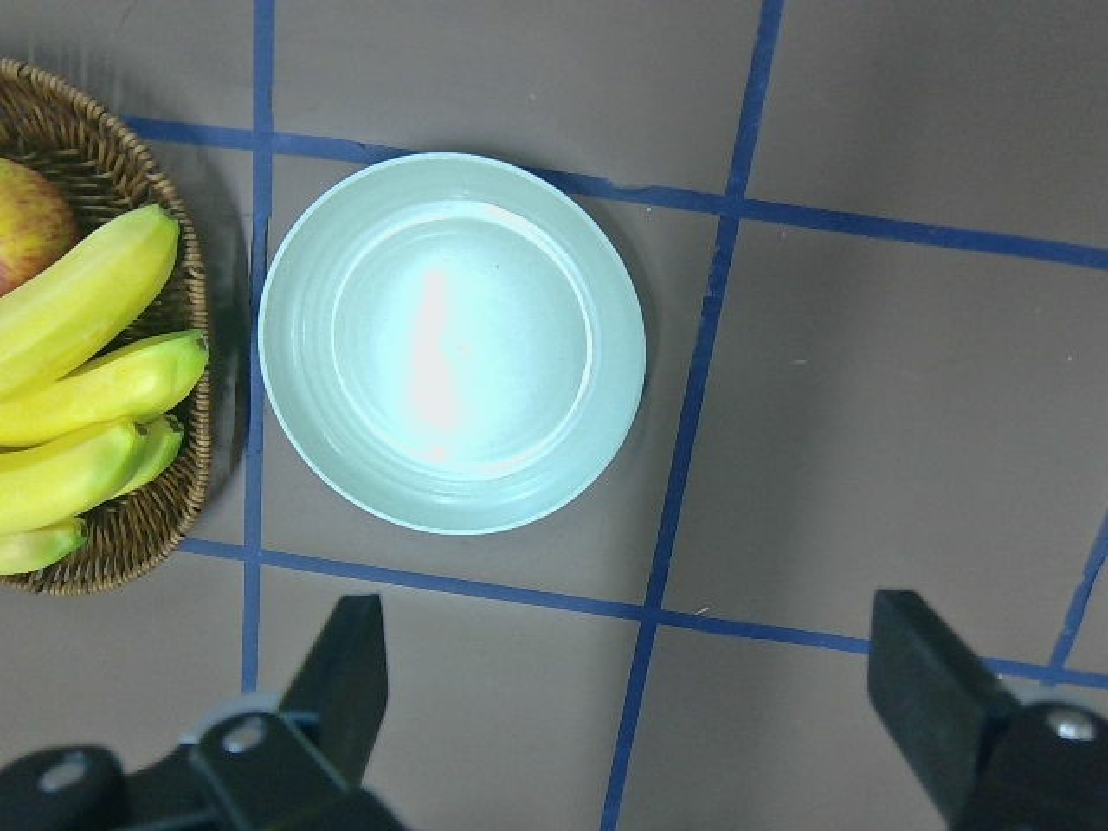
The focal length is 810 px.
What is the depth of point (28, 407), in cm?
38.5
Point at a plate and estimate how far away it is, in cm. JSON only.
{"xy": [452, 345], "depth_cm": 42.5}
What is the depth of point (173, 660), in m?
0.504
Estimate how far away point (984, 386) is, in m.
0.425
